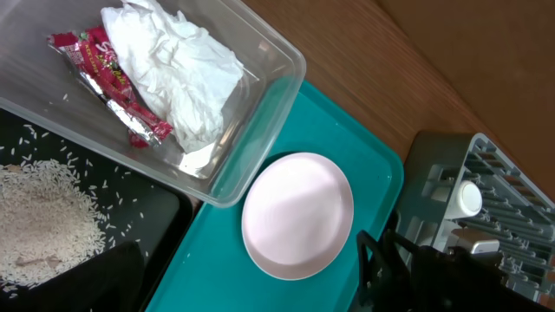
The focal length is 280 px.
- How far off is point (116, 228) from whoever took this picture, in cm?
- 32.5 cm from the camera.
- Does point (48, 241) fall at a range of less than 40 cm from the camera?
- yes
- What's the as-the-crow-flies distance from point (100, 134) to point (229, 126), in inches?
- ~5.8 in
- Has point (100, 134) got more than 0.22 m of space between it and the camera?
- yes
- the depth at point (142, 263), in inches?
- I'd estimate 3.7 in.
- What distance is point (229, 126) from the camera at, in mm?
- It's 373 mm away.
